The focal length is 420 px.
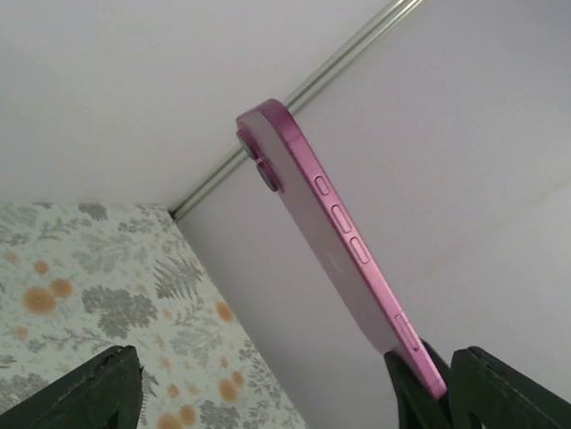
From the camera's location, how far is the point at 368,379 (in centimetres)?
80.5

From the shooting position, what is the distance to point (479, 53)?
0.724 meters

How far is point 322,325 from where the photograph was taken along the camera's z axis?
32.88 inches

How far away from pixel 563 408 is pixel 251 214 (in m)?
0.837

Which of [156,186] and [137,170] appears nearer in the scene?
[137,170]

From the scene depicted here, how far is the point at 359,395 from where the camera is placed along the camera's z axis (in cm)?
81.1

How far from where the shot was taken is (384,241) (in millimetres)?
793

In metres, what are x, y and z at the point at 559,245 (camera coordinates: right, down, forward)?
(0.458, 0.052, 0.684)

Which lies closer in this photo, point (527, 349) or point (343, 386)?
point (527, 349)

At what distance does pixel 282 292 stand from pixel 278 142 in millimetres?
743

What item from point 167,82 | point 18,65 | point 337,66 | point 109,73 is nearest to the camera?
point 18,65

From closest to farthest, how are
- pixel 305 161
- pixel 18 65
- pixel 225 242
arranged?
pixel 305 161, pixel 18 65, pixel 225 242

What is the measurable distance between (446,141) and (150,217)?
0.586 metres

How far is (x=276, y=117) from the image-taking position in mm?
142

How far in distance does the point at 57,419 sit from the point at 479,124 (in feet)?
2.586

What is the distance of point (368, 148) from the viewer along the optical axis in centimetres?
80.0

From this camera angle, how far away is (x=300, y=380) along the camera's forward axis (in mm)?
852

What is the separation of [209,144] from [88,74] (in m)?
0.333

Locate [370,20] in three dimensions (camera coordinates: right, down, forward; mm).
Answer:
(159, -362, 772)

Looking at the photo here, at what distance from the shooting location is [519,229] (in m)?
0.706

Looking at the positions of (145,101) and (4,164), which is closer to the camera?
(4,164)

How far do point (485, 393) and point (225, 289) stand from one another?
863 mm

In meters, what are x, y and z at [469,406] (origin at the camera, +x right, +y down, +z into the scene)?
(0.038, 0.040, 0.084)
